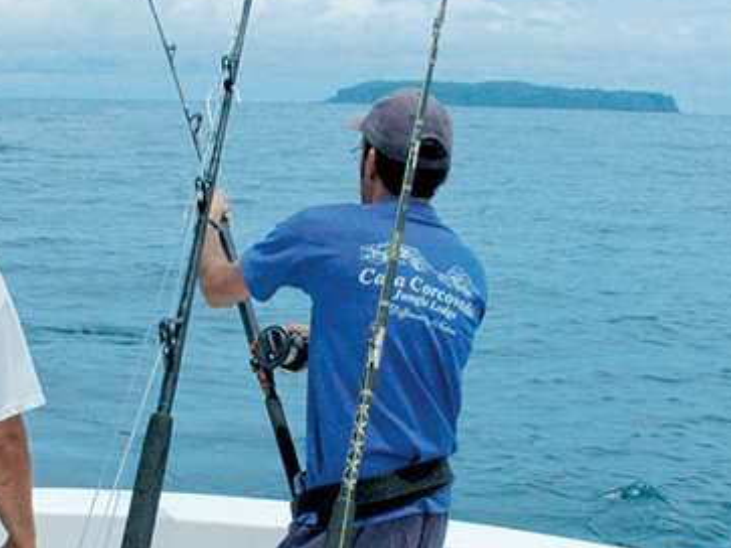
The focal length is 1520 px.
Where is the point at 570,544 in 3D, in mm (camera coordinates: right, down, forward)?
(397, 524, 2926)

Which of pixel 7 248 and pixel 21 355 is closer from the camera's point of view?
pixel 21 355

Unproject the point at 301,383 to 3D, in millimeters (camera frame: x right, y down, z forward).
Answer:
(-428, 730, 10072)

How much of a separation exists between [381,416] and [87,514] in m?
0.99

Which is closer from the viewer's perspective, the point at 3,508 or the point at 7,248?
the point at 3,508

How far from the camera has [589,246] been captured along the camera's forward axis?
17.1m

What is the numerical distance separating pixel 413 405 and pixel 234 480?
539 centimetres

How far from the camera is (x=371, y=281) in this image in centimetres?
221

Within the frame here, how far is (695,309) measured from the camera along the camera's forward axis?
45.0 ft

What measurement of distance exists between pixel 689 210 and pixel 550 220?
299cm

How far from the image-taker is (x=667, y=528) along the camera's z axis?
740 centimetres

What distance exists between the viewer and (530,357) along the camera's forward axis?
37.8ft

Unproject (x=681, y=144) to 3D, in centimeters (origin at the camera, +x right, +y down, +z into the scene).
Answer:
(863, -354, 4167)

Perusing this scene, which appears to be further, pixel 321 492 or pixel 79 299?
pixel 79 299

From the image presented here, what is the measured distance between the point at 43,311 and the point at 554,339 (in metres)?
4.06

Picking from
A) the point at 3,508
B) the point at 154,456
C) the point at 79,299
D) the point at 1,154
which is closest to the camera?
the point at 154,456

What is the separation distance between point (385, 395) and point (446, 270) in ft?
0.69

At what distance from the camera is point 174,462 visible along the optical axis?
25.9 ft

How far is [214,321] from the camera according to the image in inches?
464

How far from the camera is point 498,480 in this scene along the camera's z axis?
822 cm

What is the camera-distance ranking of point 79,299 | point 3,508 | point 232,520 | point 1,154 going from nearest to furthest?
point 3,508, point 232,520, point 79,299, point 1,154

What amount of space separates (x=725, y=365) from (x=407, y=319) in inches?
380

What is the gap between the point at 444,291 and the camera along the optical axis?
7.47 ft
